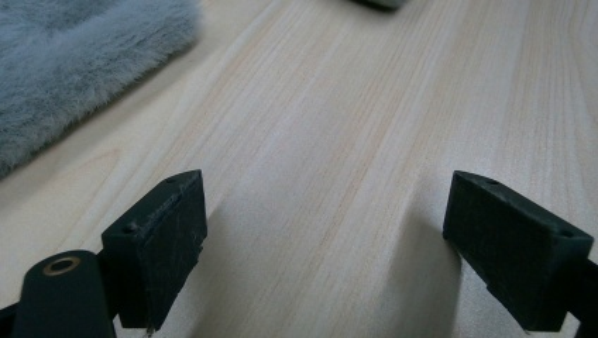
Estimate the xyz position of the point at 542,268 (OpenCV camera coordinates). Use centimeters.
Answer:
(5.0, 2.0, 6.2)

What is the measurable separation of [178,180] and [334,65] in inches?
3.64

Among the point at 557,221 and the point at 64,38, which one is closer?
the point at 557,221

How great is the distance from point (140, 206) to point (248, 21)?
12.1 cm

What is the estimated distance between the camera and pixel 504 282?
2.84 inches

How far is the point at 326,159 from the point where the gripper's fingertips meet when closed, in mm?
12

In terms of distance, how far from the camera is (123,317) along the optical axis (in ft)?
0.21

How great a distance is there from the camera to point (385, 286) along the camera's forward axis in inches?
3.86

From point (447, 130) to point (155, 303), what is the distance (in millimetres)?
119

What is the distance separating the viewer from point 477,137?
0.408 ft

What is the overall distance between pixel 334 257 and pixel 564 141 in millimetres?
107

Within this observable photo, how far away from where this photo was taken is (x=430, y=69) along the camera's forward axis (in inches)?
5.55

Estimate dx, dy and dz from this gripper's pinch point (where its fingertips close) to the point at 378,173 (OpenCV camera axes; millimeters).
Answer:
(21, -6, 3)

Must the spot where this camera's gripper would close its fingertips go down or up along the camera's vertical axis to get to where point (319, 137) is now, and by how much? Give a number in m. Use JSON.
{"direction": "up", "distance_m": 0.020}

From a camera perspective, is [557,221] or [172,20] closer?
[557,221]

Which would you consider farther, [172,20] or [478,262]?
[172,20]

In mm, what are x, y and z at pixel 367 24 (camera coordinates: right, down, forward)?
(35, -74, 155)

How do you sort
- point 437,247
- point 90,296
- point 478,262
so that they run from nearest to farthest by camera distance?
point 90,296
point 478,262
point 437,247

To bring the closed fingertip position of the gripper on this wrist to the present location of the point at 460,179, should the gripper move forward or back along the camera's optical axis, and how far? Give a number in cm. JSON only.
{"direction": "back", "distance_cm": 2.8}

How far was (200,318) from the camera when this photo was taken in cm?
9.3

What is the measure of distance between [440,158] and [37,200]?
15.2 centimetres

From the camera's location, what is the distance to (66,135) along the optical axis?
0.403ft

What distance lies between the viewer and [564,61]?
5.66 inches

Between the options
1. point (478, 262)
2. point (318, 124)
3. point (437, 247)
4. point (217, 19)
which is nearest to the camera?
point (478, 262)

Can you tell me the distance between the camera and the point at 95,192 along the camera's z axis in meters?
0.11

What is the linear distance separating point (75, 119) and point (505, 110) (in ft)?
0.58

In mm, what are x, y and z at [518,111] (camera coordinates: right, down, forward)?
(94, -25, 130)
